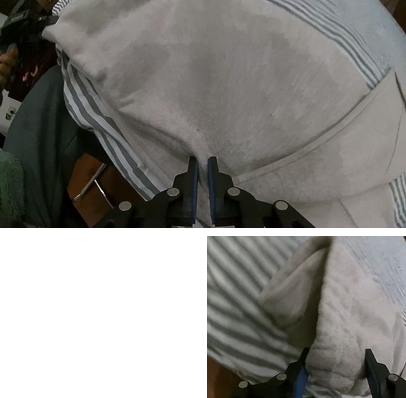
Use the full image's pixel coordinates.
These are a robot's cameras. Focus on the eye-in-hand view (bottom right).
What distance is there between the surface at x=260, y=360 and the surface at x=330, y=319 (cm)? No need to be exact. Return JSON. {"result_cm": 9}
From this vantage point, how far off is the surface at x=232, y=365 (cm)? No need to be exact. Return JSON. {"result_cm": 12}
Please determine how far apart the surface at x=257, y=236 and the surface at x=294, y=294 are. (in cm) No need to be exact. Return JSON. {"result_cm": 10}
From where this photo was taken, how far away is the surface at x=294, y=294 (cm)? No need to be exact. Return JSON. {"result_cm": 13}
